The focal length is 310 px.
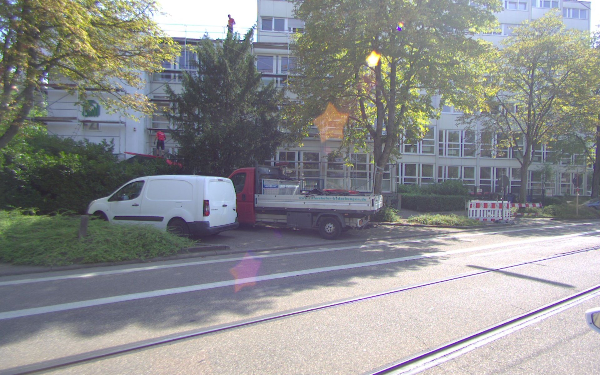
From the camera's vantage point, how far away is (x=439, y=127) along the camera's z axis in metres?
33.2

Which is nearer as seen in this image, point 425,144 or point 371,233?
point 371,233

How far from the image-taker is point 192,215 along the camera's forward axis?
796cm

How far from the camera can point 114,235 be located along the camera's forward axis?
6617 mm

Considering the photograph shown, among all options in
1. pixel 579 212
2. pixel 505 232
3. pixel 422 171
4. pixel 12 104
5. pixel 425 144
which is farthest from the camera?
pixel 422 171

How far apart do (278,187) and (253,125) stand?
189 inches

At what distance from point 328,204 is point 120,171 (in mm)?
8912

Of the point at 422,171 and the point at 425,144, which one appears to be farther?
the point at 422,171

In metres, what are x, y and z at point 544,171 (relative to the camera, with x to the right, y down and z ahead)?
(27.52, -1.97, 35.02)

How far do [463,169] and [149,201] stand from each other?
35392mm

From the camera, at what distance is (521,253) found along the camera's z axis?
23.9 ft

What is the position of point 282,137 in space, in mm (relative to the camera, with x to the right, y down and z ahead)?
(-1053, -2605, 16022)

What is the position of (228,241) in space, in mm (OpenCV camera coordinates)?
(-2000, 1335, 8333)

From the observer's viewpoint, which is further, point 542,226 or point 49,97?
point 49,97

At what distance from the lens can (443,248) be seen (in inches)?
309

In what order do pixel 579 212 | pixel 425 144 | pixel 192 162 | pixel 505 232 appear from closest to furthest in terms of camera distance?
pixel 505 232
pixel 192 162
pixel 579 212
pixel 425 144

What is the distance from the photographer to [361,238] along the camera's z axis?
9.46 m

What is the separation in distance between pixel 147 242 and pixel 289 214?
433 centimetres

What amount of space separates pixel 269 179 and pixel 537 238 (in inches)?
341

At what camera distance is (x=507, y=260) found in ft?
21.5

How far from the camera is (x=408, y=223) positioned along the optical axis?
1297 centimetres

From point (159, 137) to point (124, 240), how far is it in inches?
508

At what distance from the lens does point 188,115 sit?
46.4ft
